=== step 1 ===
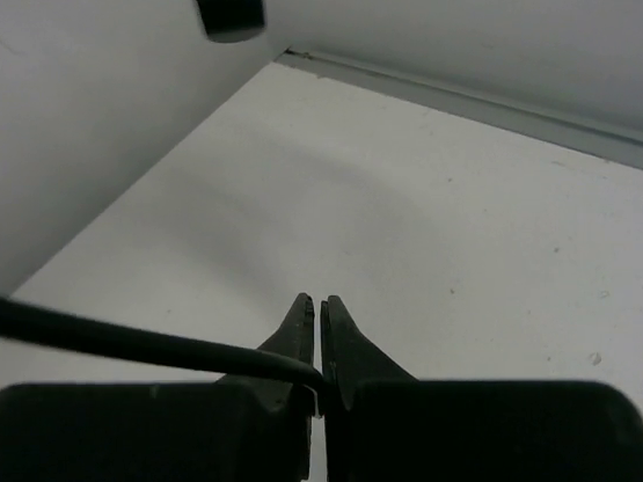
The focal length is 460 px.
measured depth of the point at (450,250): 35.3 cm
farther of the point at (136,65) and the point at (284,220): the point at (136,65)
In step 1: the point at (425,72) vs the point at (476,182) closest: the point at (476,182)
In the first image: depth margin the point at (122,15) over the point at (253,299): 15.1 cm
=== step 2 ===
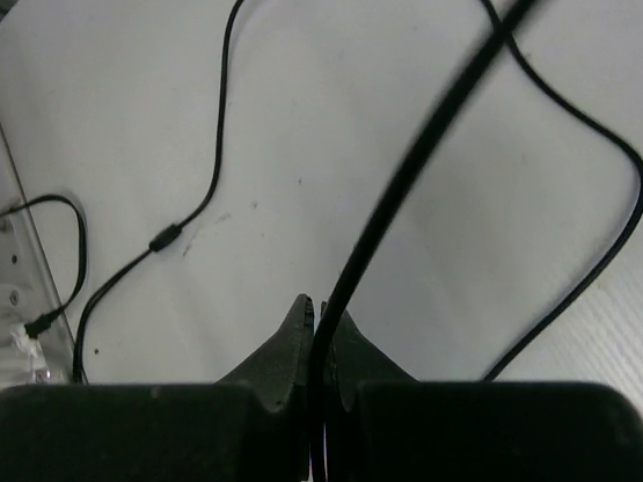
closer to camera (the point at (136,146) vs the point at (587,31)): the point at (587,31)
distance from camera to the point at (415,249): 21.6 cm
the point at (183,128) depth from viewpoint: 27.7 cm
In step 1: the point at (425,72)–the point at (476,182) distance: 20.2 cm
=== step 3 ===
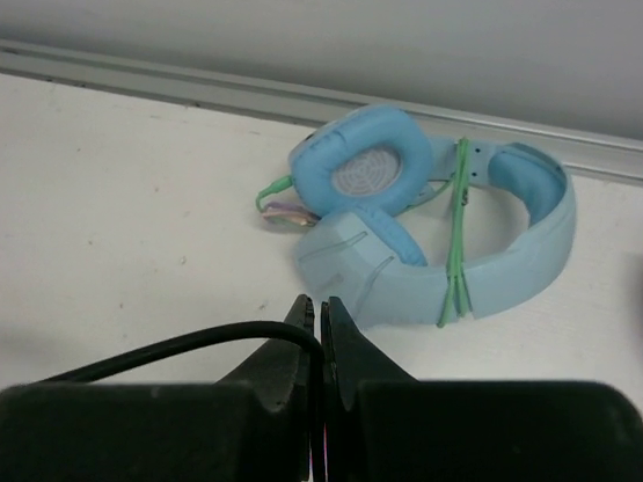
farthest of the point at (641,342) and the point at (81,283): the point at (81,283)
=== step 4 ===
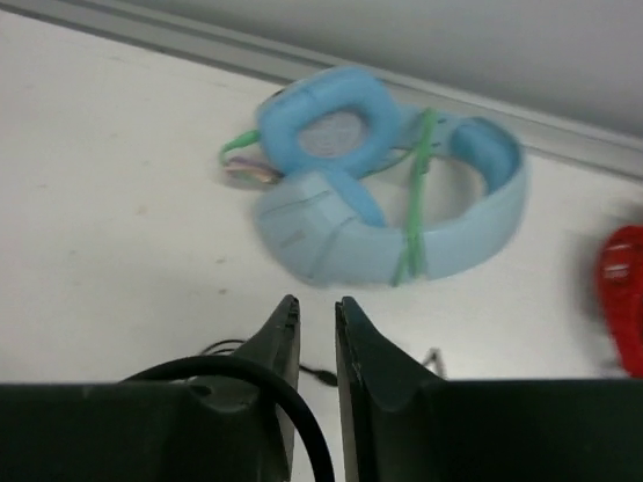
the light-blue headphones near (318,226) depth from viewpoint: 30.8 cm
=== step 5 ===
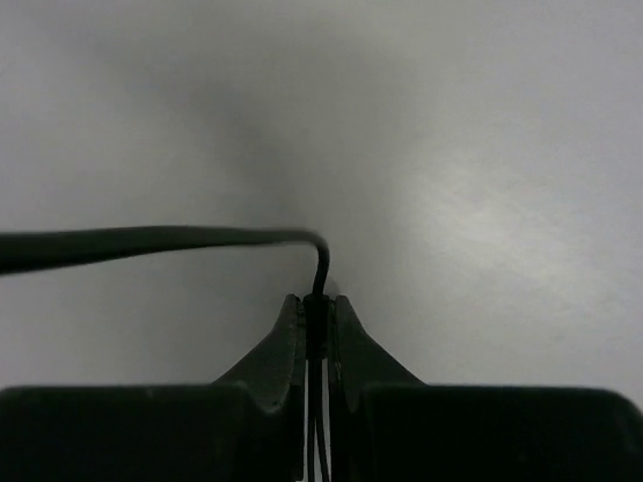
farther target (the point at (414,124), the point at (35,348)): the point at (35,348)
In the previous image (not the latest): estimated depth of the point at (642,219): 41.0 cm
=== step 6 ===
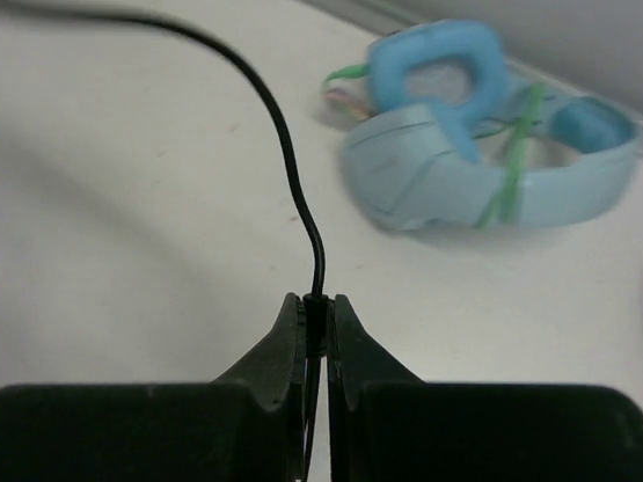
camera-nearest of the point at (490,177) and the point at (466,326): the point at (490,177)
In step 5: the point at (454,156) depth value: 14.3 cm
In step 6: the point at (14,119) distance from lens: 43.5 cm
